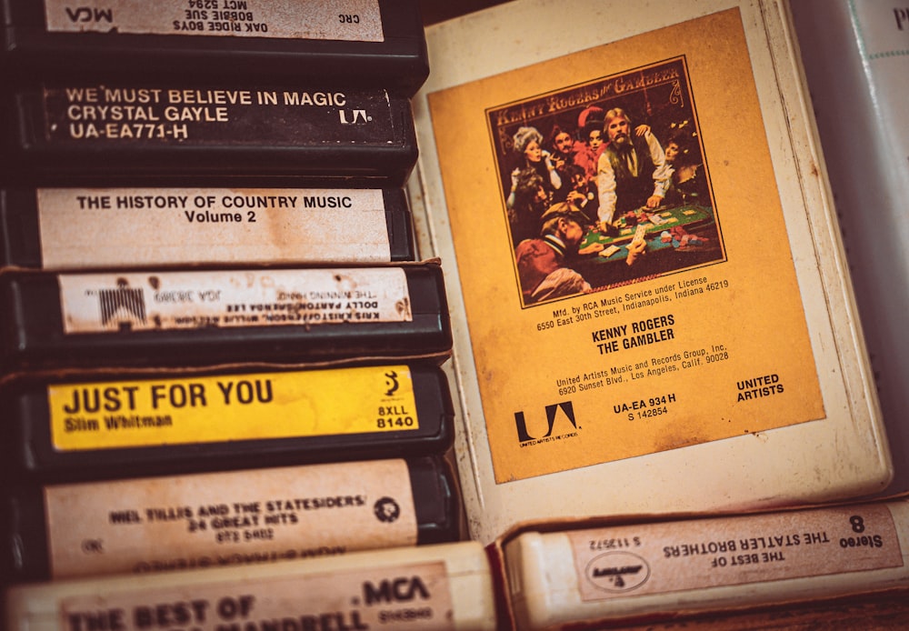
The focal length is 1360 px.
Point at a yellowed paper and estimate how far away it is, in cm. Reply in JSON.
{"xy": [628, 304], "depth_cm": 33.3}
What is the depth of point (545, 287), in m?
0.337
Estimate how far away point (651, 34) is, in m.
0.342
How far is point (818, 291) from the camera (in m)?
0.330
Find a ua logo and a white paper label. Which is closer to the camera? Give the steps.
Ua logo: pixel (549, 420), depth: about 33.3 cm
White paper label: pixel (233, 297), depth: about 30.1 cm
Depths: 30.1 < 33.3
Answer: white paper label
